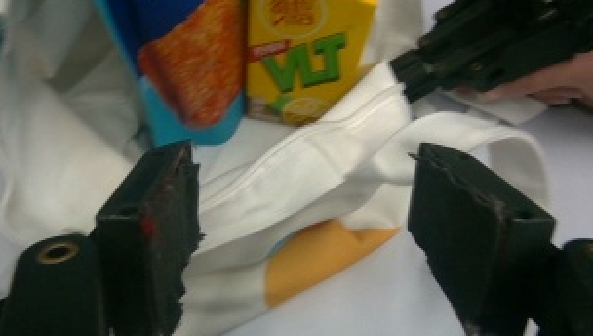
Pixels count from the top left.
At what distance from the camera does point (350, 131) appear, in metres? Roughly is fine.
around 0.21 metres

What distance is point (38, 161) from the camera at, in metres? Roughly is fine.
around 0.18 metres

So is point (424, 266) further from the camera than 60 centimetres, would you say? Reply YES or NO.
NO

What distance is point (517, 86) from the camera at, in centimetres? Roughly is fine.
around 27 centimetres

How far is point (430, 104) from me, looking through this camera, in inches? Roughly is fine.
around 12 inches

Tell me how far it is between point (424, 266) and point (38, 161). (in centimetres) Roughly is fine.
around 21 centimetres

